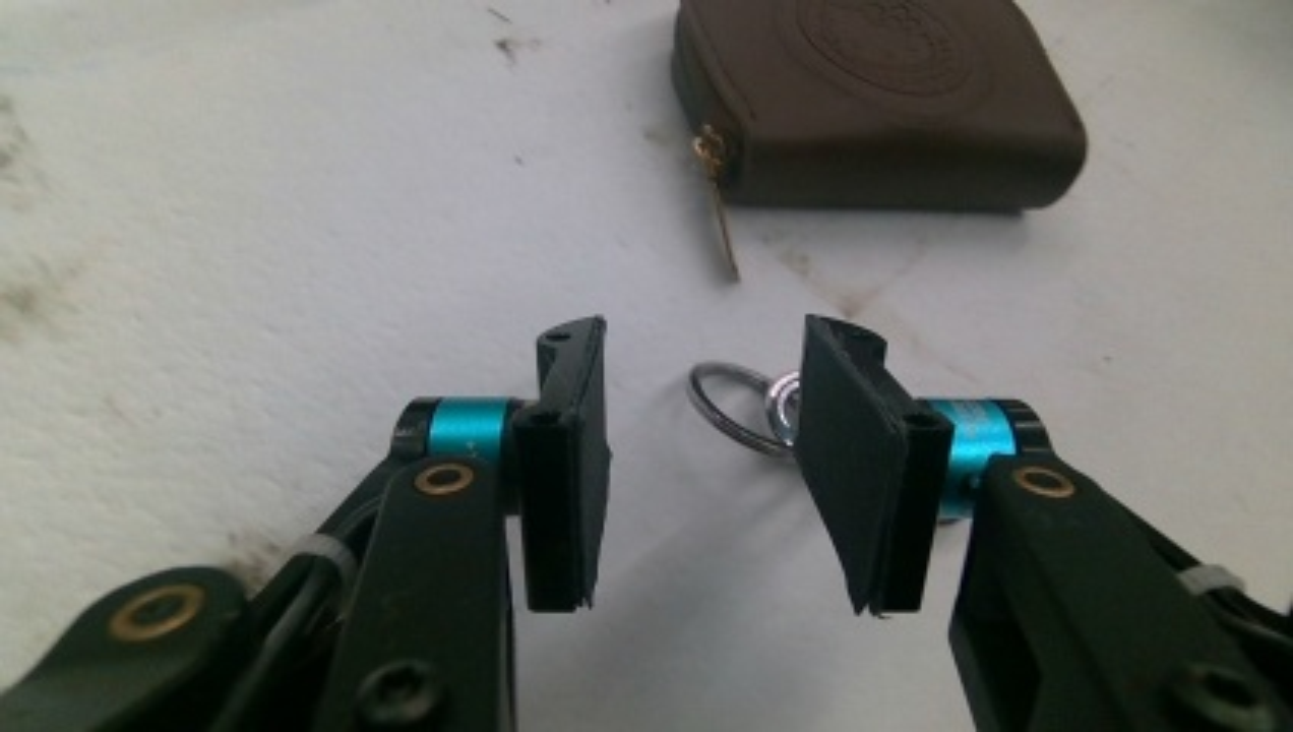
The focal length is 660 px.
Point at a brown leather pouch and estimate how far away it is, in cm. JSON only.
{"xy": [867, 102], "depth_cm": 15.8}
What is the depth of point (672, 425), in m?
0.135
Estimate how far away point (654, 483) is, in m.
0.128
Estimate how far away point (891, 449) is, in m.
0.076
